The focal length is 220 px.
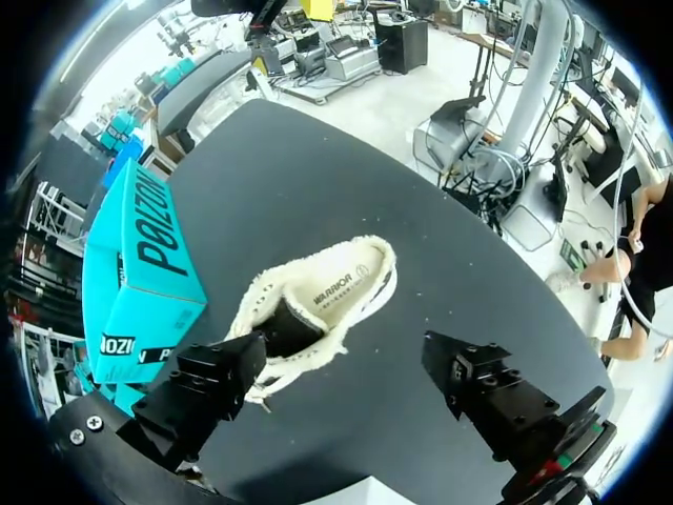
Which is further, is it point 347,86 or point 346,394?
point 347,86

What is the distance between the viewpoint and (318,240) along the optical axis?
0.297m

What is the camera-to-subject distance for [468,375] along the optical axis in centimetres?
6.4

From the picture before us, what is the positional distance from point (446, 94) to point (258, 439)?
218.8cm

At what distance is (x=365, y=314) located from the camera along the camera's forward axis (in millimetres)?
233

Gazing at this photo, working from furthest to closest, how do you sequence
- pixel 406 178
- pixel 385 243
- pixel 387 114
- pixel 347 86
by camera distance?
pixel 347 86 → pixel 387 114 → pixel 406 178 → pixel 385 243

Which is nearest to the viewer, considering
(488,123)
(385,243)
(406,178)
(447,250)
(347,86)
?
(385,243)

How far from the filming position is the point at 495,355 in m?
0.065

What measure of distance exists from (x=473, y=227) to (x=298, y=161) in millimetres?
295

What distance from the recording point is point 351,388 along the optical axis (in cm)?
23.4

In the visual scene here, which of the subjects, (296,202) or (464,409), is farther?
(296,202)

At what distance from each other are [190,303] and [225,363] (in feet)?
0.906

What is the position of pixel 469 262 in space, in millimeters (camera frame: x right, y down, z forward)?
(159, 4, 248)

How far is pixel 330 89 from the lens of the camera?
4.639 feet

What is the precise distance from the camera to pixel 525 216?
67.8 centimetres

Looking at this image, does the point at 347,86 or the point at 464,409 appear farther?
the point at 347,86

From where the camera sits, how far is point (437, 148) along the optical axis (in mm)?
852

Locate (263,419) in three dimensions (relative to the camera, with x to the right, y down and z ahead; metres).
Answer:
(-0.113, 0.225, 0.239)

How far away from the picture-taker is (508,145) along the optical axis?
0.652m

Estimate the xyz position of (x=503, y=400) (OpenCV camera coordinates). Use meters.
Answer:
(0.051, 0.045, 0.046)

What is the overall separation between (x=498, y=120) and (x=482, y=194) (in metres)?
0.866

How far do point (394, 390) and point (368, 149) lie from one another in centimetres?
34.7

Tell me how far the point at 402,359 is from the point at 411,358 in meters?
0.011
